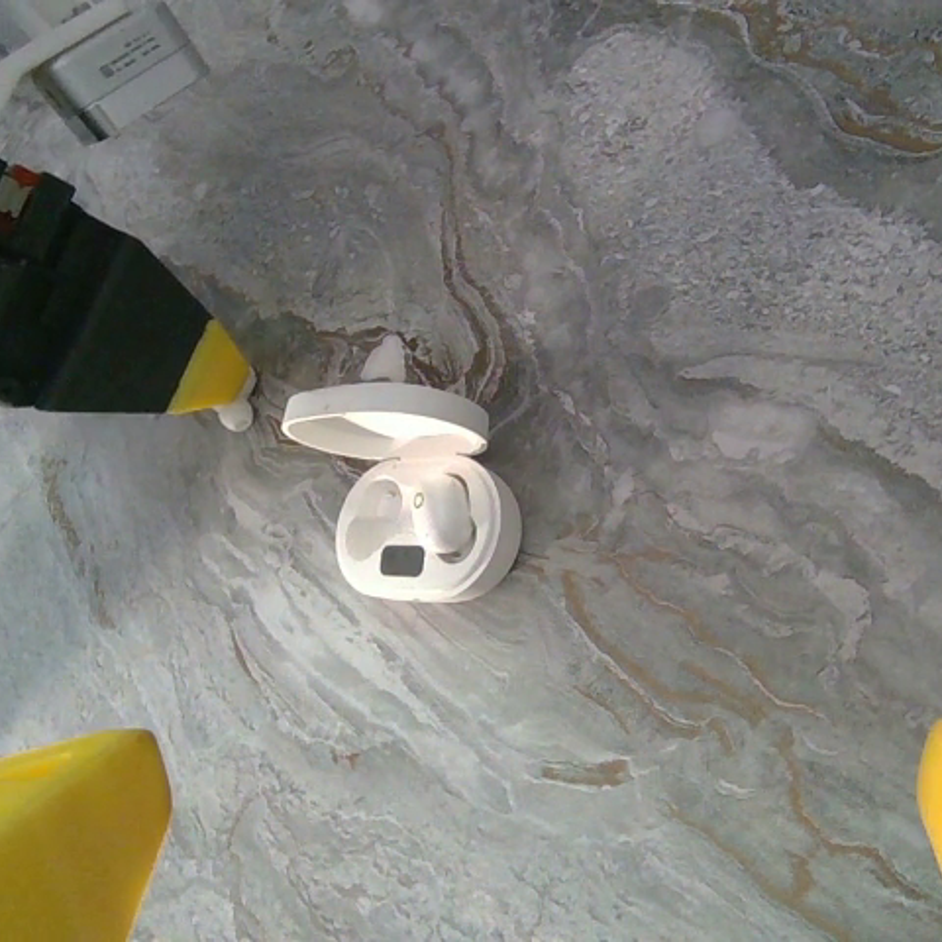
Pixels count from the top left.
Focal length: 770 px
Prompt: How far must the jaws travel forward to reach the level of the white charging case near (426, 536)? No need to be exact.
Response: Around 11 centimeters forward.

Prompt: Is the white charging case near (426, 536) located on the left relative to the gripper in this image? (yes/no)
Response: Yes.

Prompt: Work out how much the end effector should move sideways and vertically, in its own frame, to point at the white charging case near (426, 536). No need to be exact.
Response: The gripper should go 3 centimeters left and 3 centimeters down.

